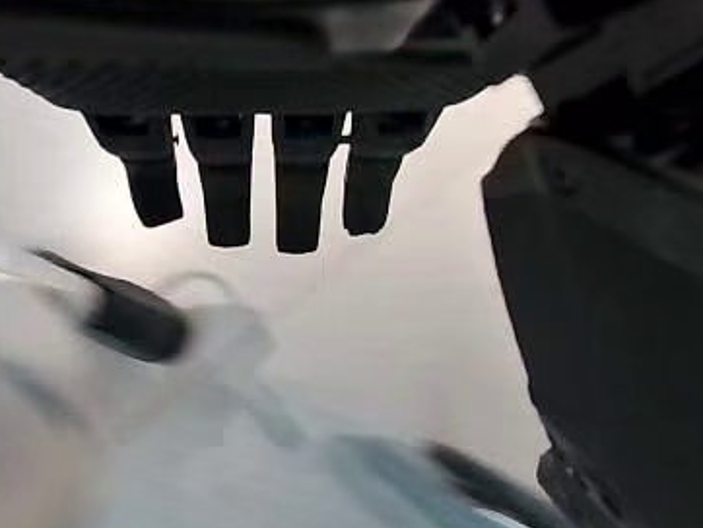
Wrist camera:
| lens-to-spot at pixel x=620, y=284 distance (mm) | 67 |
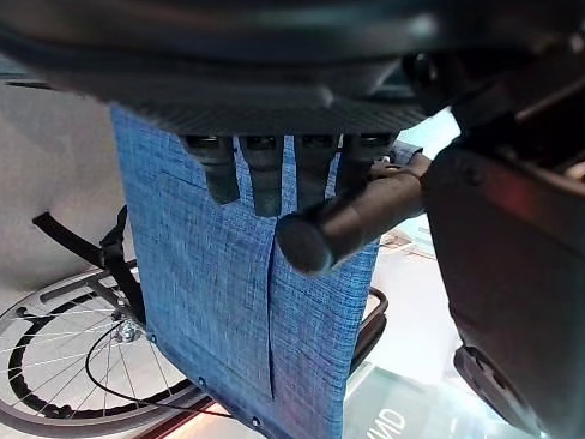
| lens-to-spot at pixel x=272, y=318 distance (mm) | 402 |
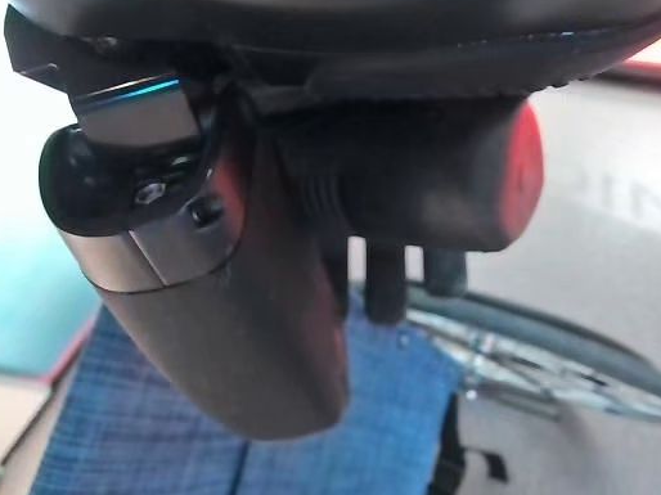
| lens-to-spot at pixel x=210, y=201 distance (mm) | 61 |
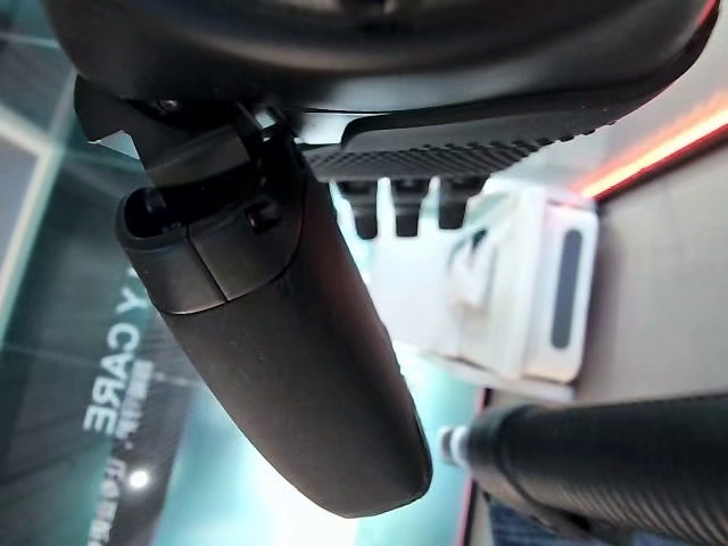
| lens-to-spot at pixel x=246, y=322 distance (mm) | 63 |
